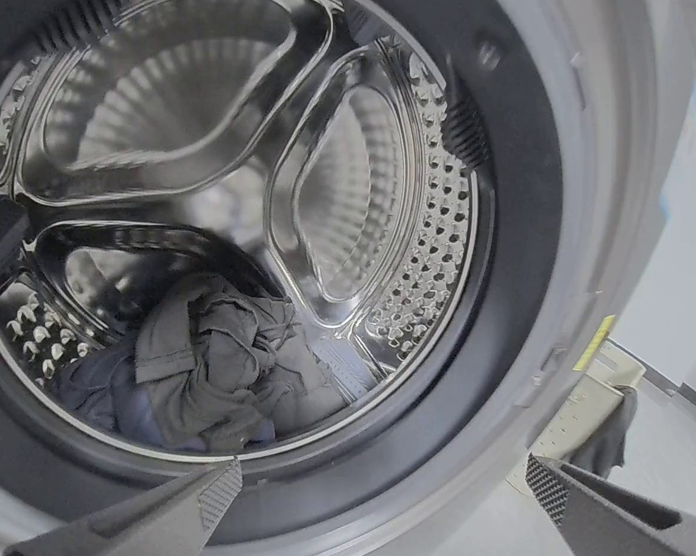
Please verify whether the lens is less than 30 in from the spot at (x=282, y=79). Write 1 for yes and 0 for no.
1
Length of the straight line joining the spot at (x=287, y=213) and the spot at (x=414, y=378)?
About 9.6 in.
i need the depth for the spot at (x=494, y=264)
About 7.1 in.
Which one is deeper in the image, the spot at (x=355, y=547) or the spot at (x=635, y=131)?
The spot at (x=355, y=547).
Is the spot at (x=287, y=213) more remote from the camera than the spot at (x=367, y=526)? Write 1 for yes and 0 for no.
1
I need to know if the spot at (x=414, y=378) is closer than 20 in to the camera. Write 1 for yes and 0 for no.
1
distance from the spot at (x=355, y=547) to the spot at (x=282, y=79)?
About 18.7 in.
